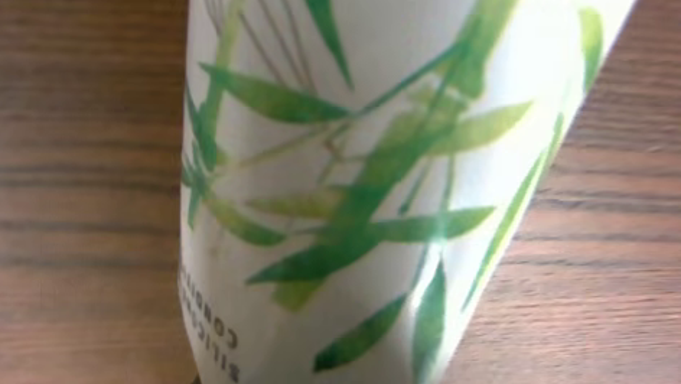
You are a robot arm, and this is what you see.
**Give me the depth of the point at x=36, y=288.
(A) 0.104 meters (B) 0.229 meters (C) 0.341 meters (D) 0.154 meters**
(A)

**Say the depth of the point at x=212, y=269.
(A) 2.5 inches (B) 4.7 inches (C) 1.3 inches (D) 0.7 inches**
(A)

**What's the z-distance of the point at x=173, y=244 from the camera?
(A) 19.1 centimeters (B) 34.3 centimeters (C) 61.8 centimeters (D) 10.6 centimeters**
(D)

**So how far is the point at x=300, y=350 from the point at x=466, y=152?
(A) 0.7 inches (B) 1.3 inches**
(B)

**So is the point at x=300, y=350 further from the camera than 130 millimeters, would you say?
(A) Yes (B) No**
(B)

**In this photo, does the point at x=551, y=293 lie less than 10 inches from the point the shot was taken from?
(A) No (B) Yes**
(B)

